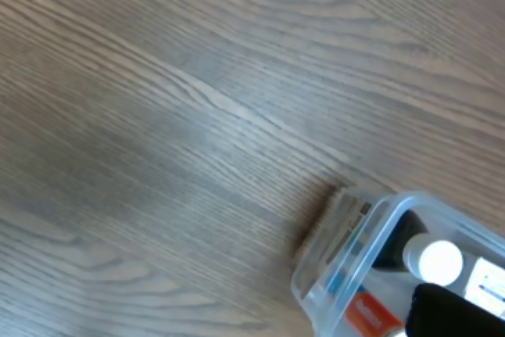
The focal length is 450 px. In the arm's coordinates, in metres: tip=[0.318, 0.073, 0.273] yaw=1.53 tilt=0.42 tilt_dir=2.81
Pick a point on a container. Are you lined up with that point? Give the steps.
Container: at (343, 247)
Where the gripper would land: (147, 161)
Error right in the picture ~ 0.144 m
Error up in the picture ~ -0.059 m
Picture right, in the arm's axes = (cos(yaw), sin(yaw)) = (cos(1.53), sin(1.53)) = (0.041, 0.999)
Picture up, in the arm's axes = (-sin(yaw), cos(yaw)) = (-0.999, 0.041)
Move = error right * picture right + error up * picture up = 0.144 * (0.041, 0.999) + (-0.059) * (-0.999, 0.041) = (0.065, 0.141) m
Target = tip + move = (0.318, 0.073) + (0.065, 0.141) = (0.383, 0.214) m
Length of the move = sqrt(0.065**2 + 0.141**2) = 0.155 m
Lined up (within 0.02 m)? 0.155 >= 0.02, so no
